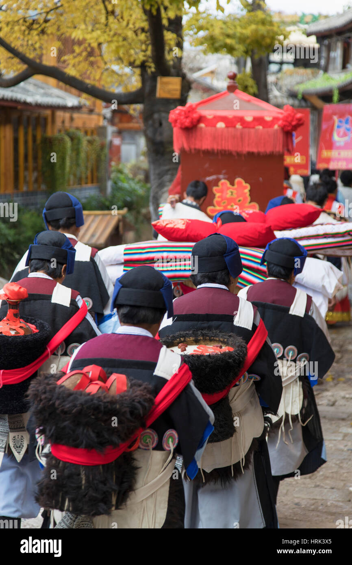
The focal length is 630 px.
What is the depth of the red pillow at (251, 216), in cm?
557.0
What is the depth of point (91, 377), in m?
2.248
